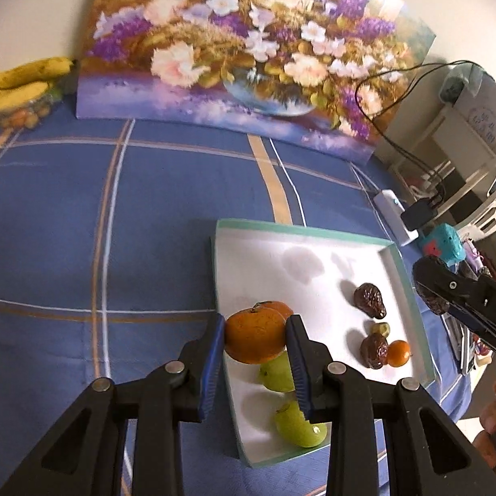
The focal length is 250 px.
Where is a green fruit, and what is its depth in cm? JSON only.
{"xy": [291, 425], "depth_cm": 16.5}
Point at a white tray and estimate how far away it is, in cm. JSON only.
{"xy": [309, 269], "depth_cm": 29.0}
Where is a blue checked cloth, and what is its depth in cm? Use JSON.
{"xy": [69, 257], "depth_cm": 18.8}
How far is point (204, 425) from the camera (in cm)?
16.8
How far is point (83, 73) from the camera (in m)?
0.219
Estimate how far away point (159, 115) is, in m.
0.319
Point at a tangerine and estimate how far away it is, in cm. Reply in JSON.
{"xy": [255, 336], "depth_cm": 11.3}
